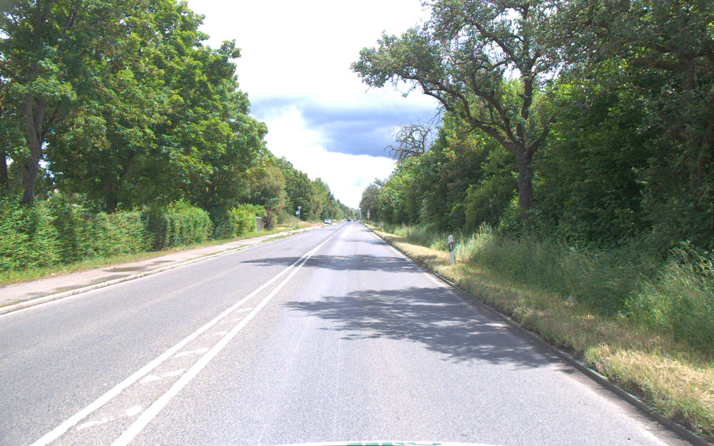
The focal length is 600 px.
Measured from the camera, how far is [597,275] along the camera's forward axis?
1038 cm

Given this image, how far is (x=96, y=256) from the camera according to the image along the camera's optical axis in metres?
23.6

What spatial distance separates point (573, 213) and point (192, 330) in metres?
13.6

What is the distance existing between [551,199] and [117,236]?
17625 millimetres

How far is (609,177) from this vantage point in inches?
580

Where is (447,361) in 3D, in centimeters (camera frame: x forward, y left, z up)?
(672, -94, -152)

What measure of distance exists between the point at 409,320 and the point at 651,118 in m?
7.07

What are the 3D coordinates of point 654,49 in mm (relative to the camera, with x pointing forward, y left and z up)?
(8254, -4012, 2231)

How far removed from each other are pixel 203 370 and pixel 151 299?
664 centimetres

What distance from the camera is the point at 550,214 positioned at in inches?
819

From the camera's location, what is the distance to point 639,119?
12985mm

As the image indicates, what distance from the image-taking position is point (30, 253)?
1805 centimetres

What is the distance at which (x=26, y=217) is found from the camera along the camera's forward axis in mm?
18539

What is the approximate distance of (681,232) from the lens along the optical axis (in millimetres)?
11474

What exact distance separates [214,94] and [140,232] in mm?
10489

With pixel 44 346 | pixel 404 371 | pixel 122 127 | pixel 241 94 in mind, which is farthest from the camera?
pixel 241 94

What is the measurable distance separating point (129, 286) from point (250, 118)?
29.5 m

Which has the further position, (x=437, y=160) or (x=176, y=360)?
(x=437, y=160)

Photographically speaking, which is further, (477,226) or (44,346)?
(477,226)

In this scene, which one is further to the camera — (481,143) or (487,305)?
(481,143)

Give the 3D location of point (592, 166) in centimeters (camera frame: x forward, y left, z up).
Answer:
(1475, -563, 124)

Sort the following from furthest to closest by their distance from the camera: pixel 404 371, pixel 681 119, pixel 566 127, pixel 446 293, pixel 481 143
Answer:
pixel 481 143
pixel 566 127
pixel 446 293
pixel 681 119
pixel 404 371

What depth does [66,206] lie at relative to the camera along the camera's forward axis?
21808 mm
